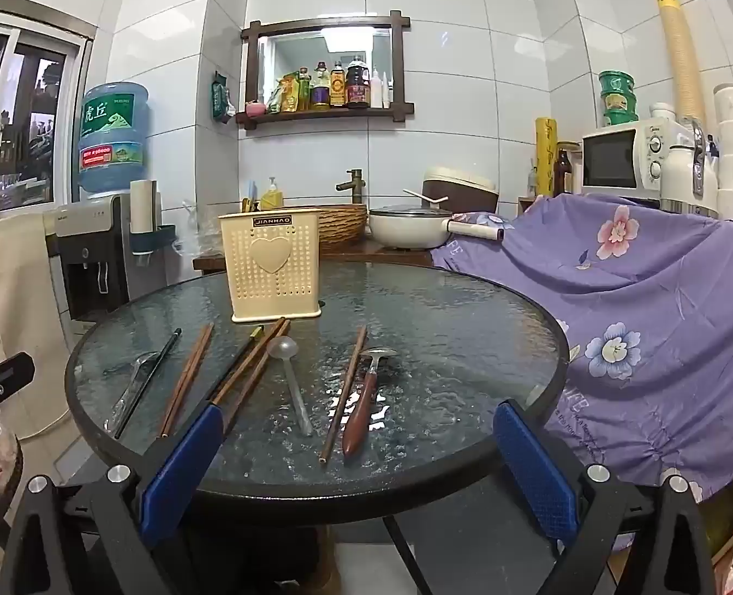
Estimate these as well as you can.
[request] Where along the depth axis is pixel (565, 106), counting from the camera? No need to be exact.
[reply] 44 in
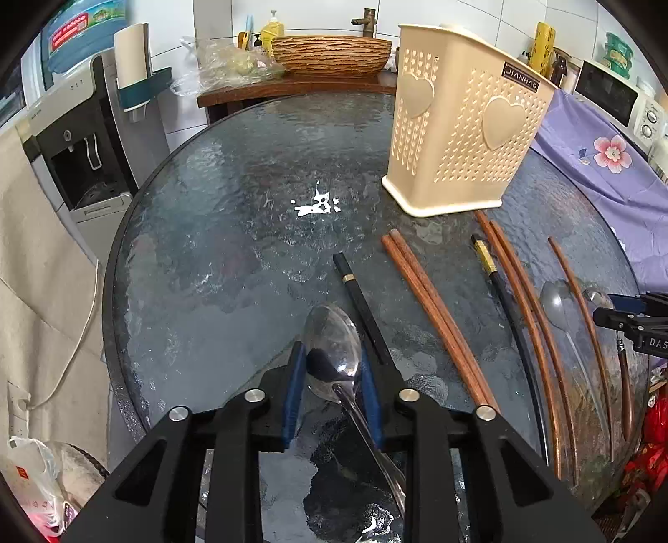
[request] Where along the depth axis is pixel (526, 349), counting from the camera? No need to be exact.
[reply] 5 in
